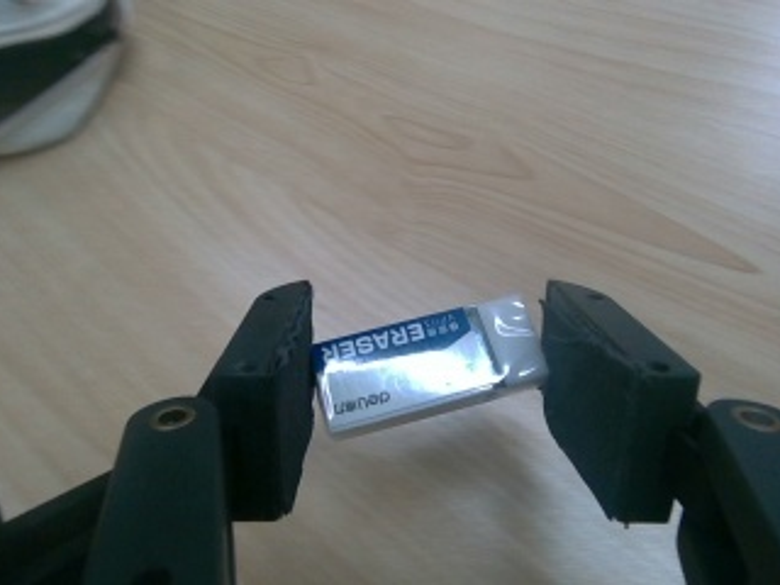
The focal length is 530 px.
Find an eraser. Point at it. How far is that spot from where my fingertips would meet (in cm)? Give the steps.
Where the fingertips would meet: at (423, 332), depth ~ 11.2 cm
Eraser: at (422, 366), depth ~ 8.9 cm
Forward = object depth - fingertip depth = 8.9 - 11.2 = -2.3 cm
Right of the fingertips ~ -0.2 cm
Down from the fingertips ~ 0.4 cm
Total distance = sqrt(forward**2 + right**2 + down**2) = sqrt((-2.3)**2 + (-0.2)**2 + 0.4**2) = 2.3 cm
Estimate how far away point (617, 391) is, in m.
0.07
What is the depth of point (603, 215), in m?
0.17
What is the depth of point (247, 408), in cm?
7.2
